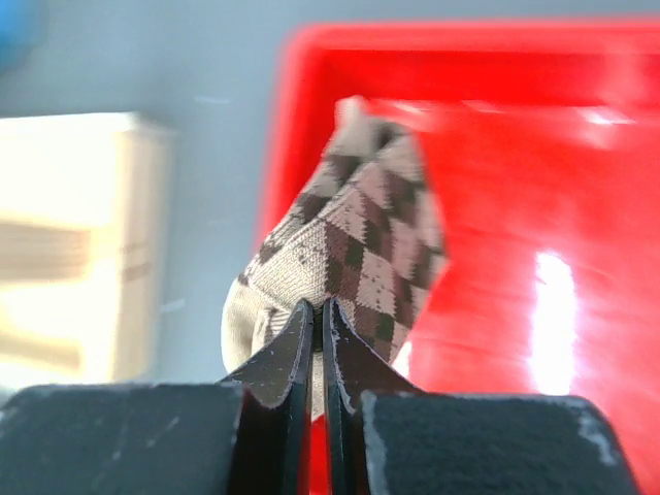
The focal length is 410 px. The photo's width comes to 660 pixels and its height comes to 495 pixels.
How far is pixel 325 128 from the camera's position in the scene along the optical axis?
268 mm

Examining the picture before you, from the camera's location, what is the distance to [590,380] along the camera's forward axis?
0.26 metres

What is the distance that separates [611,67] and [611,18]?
0.08 meters

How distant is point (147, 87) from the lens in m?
0.39

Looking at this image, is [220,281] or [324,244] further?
[220,281]

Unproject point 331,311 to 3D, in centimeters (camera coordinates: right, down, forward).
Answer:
(0.1, 1.8, 12.3)

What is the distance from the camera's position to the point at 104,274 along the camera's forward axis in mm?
328

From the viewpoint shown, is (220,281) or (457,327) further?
(220,281)

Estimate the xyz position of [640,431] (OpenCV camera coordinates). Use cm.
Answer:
(19.6, 11.4, 25.2)

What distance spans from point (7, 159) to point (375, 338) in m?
0.49

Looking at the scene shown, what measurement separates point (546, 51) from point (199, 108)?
0.924 ft

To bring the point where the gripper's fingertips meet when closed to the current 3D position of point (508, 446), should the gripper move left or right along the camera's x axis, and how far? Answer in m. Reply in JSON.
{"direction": "right", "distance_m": 0.018}

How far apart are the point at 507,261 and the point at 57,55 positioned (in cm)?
48.9

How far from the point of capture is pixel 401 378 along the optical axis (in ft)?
0.25

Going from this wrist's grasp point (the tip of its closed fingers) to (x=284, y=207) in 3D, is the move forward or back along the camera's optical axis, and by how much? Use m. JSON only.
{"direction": "forward", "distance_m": 0.102}

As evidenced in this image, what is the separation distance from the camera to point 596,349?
260 millimetres

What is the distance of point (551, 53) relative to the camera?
0.689 feet

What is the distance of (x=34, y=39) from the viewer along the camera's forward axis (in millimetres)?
435

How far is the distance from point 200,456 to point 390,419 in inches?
0.60

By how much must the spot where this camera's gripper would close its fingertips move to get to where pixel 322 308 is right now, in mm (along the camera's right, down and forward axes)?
(1, -1, -18)

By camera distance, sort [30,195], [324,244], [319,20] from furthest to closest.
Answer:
[30,195] > [319,20] > [324,244]

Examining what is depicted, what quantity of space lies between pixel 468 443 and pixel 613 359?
11.37 inches

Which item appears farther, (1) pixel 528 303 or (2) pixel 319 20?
(2) pixel 319 20

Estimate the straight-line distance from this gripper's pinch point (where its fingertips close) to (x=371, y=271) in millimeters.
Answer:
24

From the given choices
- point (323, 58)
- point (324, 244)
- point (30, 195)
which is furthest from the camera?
point (30, 195)

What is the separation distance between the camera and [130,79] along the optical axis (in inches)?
15.51

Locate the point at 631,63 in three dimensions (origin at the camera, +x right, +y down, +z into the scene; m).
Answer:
(0.156, -0.097, 0.207)
